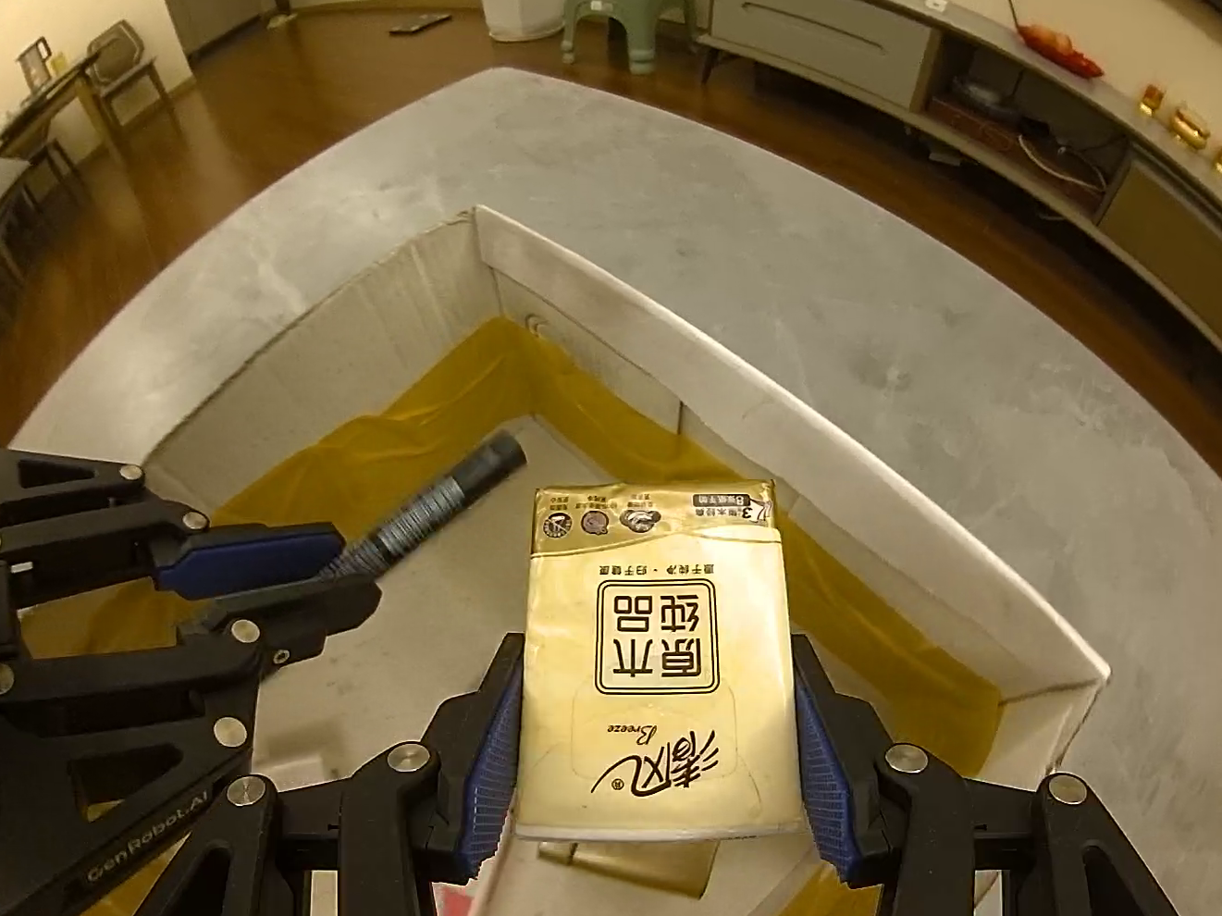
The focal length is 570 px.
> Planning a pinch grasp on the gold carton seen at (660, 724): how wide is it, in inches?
2 in wide.
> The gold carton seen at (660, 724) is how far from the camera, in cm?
Estimated at 10 cm.
